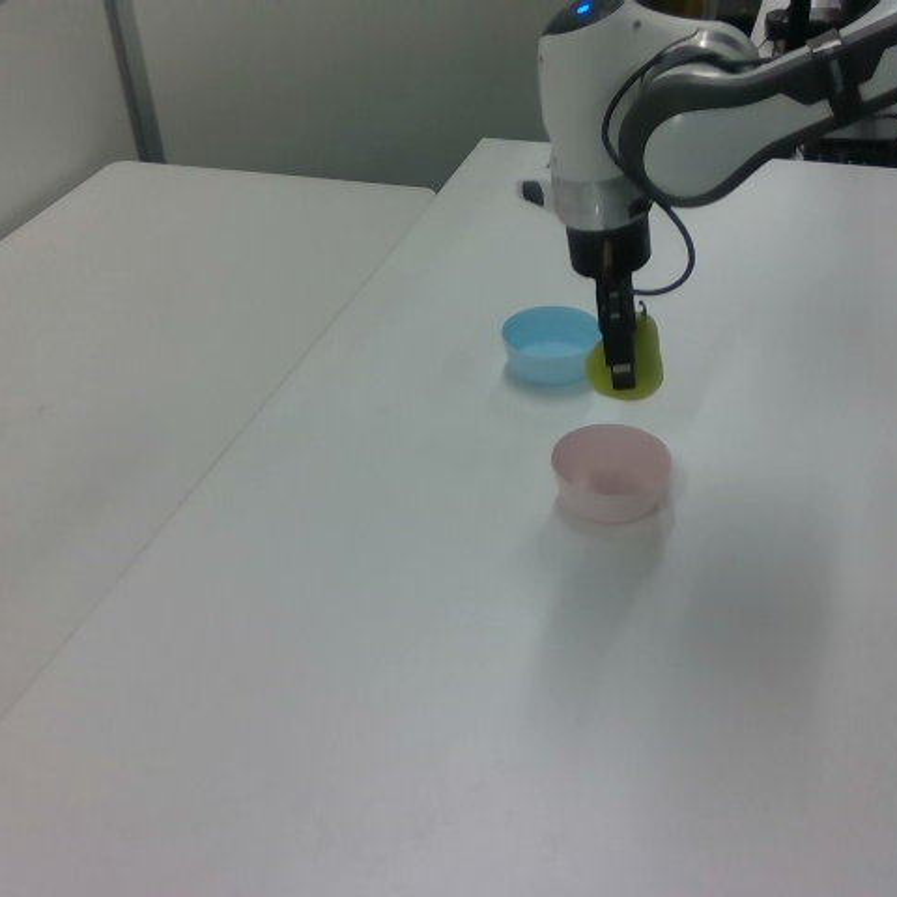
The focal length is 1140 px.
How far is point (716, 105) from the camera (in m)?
0.83
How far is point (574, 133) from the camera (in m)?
0.95
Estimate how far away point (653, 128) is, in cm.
84.4
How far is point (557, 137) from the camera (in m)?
0.96
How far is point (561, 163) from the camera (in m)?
0.98
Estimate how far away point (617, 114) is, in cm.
93.4
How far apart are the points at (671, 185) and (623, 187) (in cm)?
11.5
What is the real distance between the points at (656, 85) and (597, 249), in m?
0.19
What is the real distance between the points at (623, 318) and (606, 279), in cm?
4.1
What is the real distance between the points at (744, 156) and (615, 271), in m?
0.20
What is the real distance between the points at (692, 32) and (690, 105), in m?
0.11
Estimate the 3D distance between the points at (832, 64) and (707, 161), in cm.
10.5
